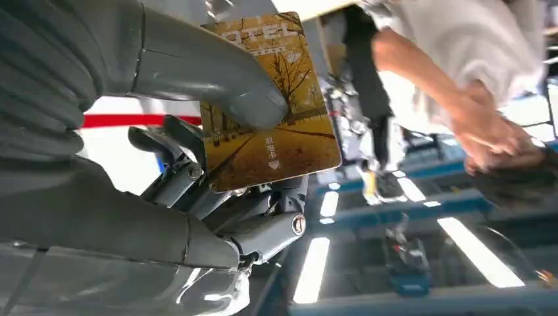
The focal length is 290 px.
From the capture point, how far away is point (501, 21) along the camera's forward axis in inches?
28.67

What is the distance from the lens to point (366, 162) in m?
2.02

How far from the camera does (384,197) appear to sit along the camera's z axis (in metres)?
2.12

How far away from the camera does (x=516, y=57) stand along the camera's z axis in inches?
29.09

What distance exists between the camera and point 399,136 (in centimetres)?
207.4

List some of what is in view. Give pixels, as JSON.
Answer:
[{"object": "yellow hotel card", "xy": [303, 146]}]
